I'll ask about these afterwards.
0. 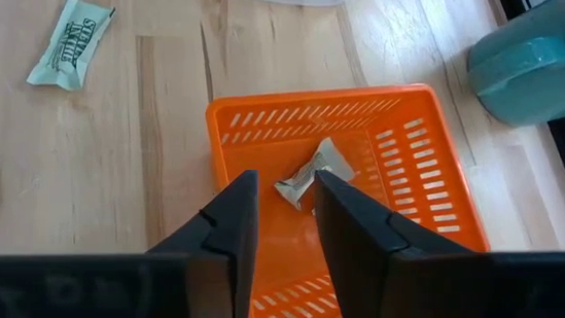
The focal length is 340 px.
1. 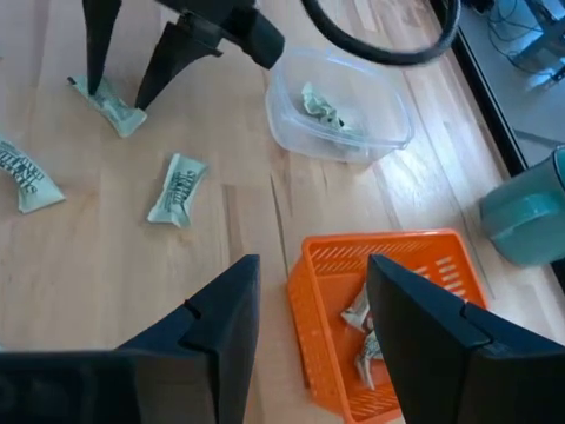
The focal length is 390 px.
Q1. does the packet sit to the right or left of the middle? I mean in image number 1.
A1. Left.

